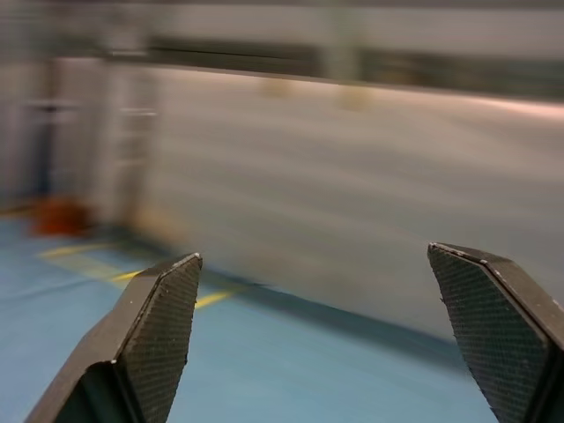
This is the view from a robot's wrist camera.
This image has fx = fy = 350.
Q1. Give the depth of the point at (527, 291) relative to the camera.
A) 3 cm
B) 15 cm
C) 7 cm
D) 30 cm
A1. C)

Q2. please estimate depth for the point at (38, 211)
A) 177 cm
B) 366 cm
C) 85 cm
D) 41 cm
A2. C)

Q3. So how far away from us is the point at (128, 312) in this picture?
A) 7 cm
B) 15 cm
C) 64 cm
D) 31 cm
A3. A)

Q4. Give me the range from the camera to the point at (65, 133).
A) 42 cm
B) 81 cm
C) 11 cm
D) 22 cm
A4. B)

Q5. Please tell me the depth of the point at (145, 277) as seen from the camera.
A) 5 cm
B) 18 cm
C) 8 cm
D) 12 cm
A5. C)

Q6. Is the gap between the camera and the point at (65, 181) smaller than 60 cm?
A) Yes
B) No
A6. B)

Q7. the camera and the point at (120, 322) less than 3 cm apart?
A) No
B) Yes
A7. A)

